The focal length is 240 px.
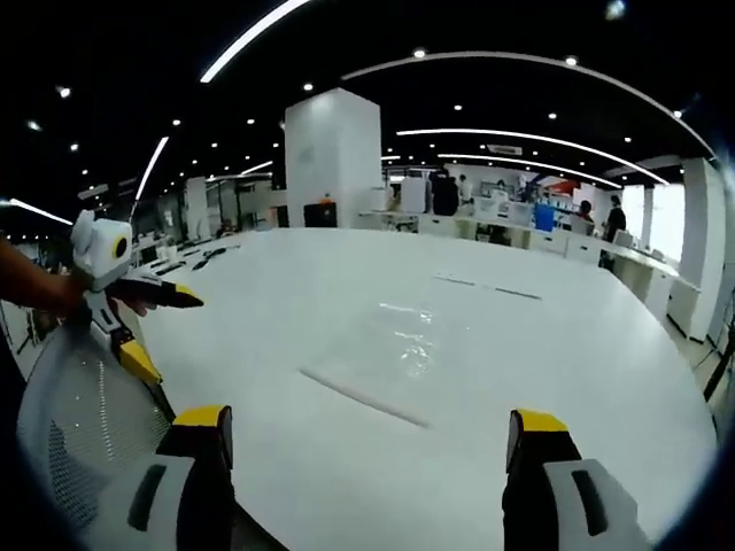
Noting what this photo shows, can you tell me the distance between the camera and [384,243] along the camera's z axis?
100.2cm

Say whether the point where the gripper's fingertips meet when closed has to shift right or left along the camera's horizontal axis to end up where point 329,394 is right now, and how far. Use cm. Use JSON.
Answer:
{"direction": "left", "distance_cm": 5.5}

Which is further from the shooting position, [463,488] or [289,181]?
[289,181]

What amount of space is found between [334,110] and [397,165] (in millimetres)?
3333

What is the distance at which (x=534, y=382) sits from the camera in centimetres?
23.8

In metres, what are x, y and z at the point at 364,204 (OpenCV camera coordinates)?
(-0.048, -1.091, 2.761)

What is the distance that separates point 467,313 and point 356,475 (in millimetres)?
342

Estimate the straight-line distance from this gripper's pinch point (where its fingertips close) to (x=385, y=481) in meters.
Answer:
0.10

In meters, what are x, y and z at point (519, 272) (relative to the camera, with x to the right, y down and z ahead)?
(0.463, -0.072, 0.639)

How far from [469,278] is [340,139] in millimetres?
2544

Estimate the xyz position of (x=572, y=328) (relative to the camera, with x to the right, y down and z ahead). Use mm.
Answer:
(385, 62, 335)

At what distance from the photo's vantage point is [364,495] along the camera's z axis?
0.460 feet

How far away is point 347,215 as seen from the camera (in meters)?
2.65

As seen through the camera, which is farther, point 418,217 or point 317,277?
point 418,217

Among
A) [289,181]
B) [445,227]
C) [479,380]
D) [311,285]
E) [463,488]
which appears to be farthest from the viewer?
[289,181]

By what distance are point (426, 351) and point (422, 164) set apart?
243.37 inches

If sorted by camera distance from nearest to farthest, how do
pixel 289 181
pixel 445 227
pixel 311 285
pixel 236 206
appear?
pixel 311 285 → pixel 445 227 → pixel 289 181 → pixel 236 206

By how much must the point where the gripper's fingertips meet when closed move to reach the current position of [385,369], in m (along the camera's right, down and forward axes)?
(0.009, 0.035, 0.162)

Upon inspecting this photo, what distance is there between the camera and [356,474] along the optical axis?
0.521 ft

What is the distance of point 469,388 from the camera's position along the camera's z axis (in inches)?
9.74

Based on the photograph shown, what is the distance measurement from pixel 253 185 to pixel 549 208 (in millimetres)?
6240

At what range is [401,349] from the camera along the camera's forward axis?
0.33 m

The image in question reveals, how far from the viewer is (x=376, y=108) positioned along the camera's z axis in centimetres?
275.4

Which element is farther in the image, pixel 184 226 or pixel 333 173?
pixel 184 226

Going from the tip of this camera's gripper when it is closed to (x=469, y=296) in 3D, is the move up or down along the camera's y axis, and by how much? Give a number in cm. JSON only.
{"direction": "up", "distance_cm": 5.3}

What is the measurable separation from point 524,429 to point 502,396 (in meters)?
0.19

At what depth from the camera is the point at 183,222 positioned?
13.892 ft
